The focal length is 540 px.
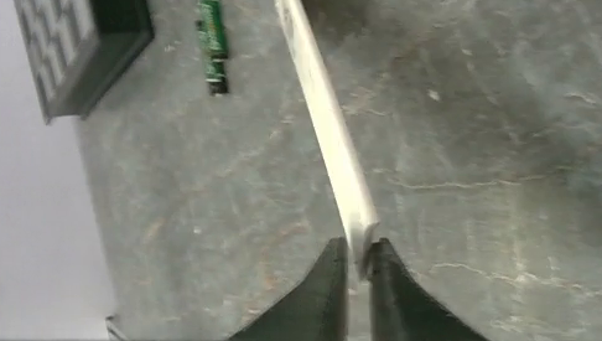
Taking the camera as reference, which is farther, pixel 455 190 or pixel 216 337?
pixel 216 337

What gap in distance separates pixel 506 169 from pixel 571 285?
4.0 cm

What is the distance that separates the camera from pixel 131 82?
47.2 centimetres

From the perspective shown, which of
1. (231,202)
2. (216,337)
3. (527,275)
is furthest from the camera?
(216,337)

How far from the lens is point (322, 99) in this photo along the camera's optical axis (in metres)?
0.182

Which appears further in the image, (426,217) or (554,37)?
(426,217)

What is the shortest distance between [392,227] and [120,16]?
273 millimetres

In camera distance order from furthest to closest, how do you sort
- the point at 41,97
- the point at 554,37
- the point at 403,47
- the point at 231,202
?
the point at 41,97 > the point at 231,202 > the point at 403,47 > the point at 554,37

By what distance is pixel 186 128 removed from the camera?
1.265 feet

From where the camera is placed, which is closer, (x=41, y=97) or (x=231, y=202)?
(x=231, y=202)

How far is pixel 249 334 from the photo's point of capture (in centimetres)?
8.4

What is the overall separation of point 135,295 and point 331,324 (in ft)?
1.901

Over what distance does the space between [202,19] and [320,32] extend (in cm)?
10.7

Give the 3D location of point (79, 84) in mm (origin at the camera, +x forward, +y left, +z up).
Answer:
(493, 190, 74)

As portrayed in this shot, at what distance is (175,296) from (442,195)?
0.363 m

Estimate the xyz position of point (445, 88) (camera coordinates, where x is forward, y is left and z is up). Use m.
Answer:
(0.176, -0.049, 0.027)

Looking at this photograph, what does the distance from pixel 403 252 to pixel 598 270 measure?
8.2 centimetres

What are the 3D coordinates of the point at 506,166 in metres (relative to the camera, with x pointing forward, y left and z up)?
(0.160, -0.064, 0.001)

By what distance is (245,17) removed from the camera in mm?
284

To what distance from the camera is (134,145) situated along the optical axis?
506 millimetres

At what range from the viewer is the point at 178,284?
1.564 ft

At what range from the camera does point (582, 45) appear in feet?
0.435

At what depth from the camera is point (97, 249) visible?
80.9 centimetres
